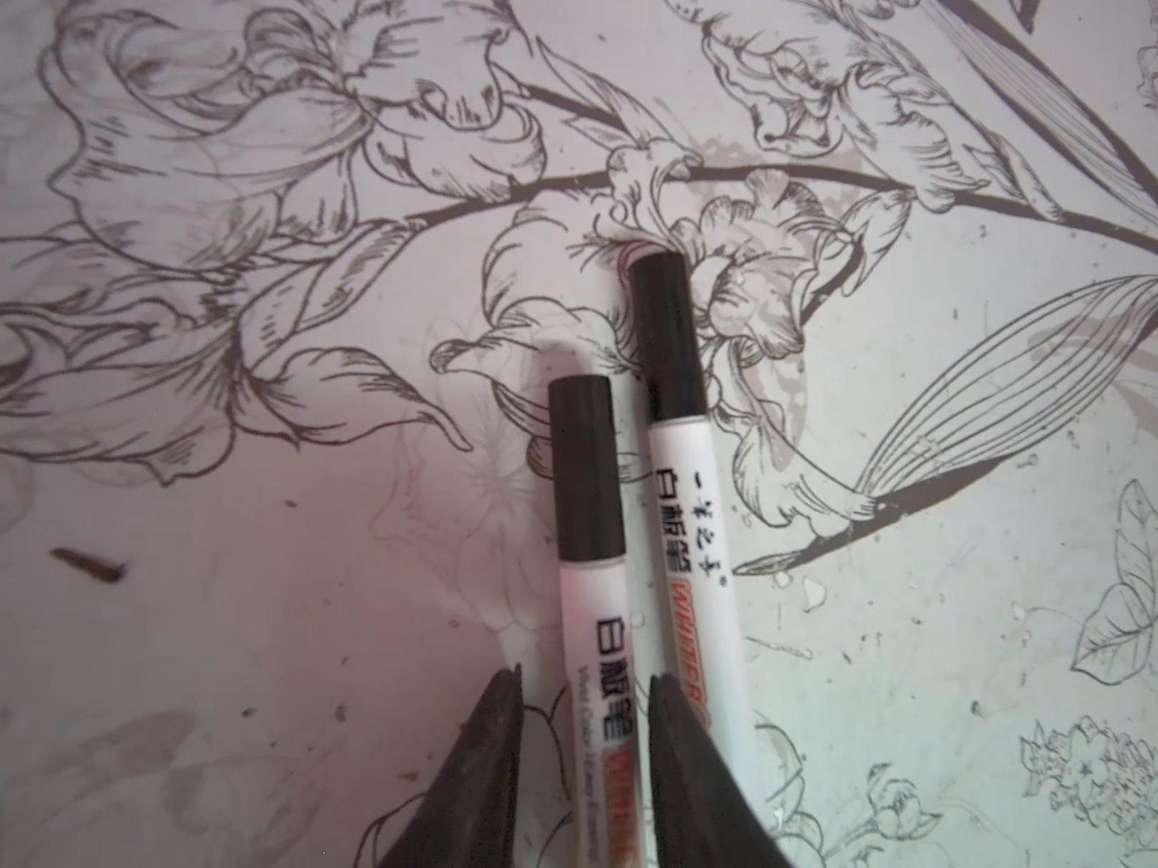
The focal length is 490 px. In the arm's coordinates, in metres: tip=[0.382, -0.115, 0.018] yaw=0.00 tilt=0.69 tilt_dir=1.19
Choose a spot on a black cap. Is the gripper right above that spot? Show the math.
Black cap: pixel (578, 396)
Where the gripper would land: (578, 706)
Error right in the image ≈ -0.001 m
Error up in the image ≈ 0.056 m
Image right, in the arm's axes = (cos(yaw), sin(yaw)) = (cos(0.00), sin(0.00)) = (1.000, 0.000)
Image up, in the arm's axes = (-sin(yaw), cos(yaw)) = (0.000, 1.000)
Move = error right · image right + error up · image up = -0.001 · (1.000, 0.000) + 0.056 · (0.000, 1.000) = (-0.001, 0.056) m
New position = tip + move = (0.382, -0.115) + (-0.001, 0.056) = (0.381, -0.059) m
Distance to move = √((-0.001)² + 0.056²) = 0.056 m
Lined up (within 0.02 m)? 0.056 ≥ 0.02, so no
